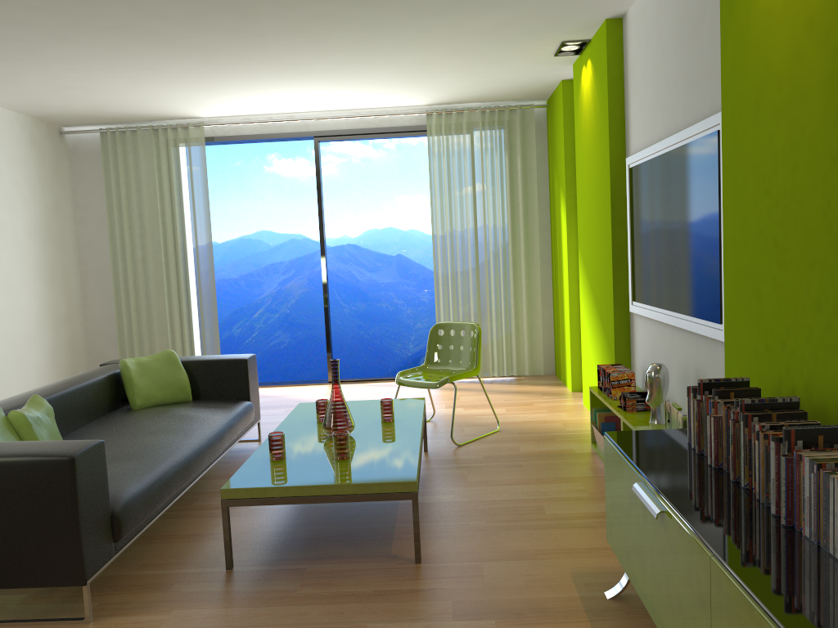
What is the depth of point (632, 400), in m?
3.85
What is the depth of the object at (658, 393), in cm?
356.4
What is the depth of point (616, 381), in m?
4.22
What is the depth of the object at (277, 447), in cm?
338.4
